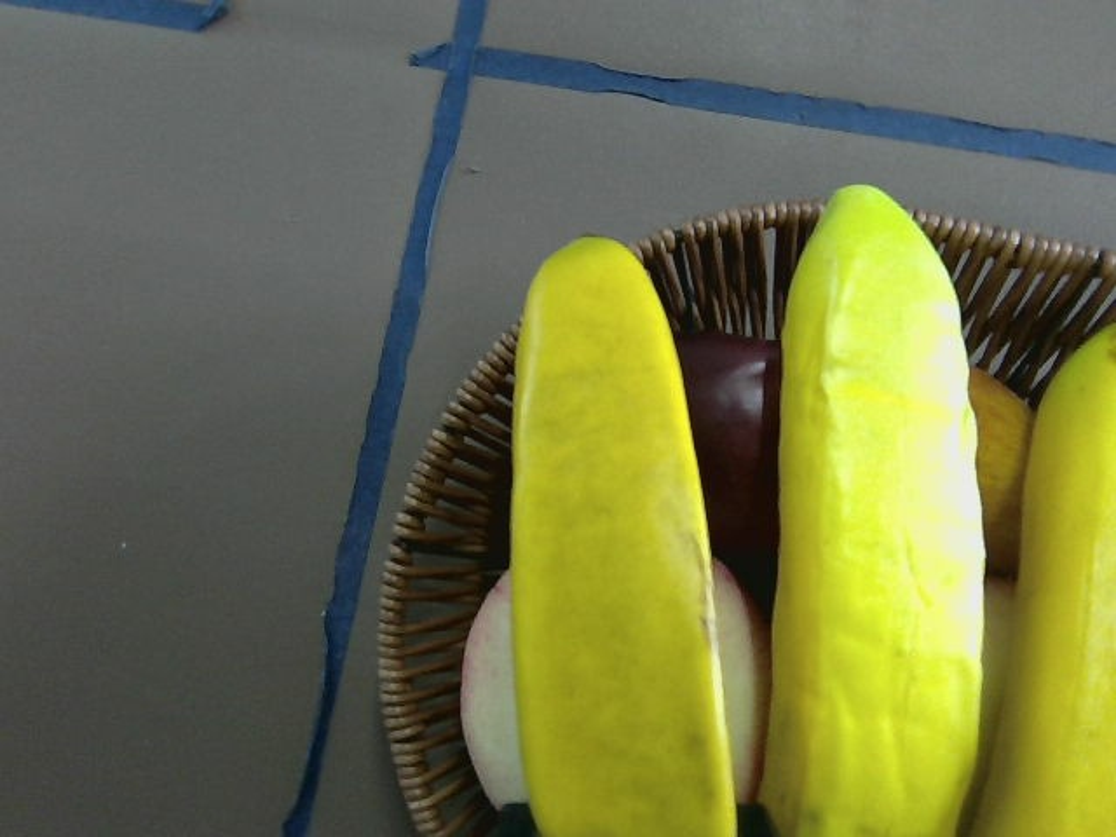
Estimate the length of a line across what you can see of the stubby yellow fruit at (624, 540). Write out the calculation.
Actual size: about 3.7 cm
Edges: (511, 552), (706, 532)
Apparent size = sqrt((706 - 511)^2 + (552 - 532)^2) = 196 px
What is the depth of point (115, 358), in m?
0.276
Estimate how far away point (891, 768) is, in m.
0.144
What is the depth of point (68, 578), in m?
0.271
